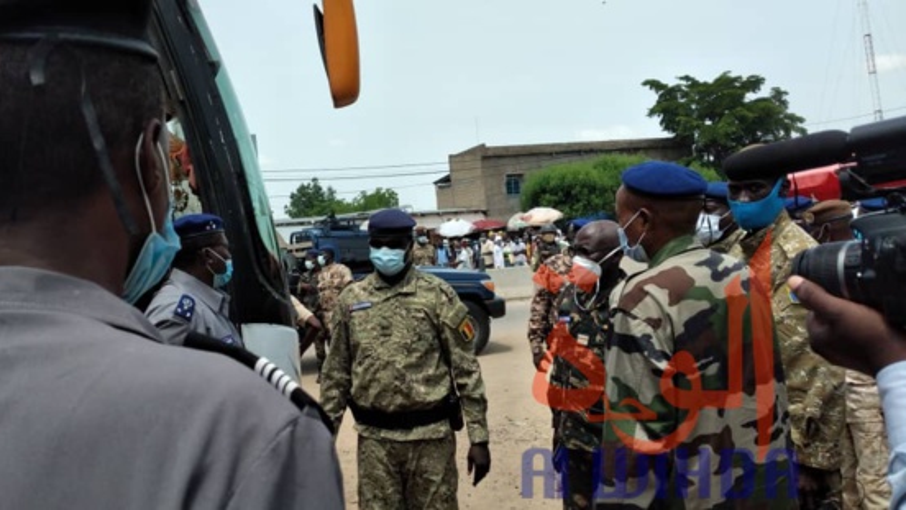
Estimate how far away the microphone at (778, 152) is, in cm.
139.5
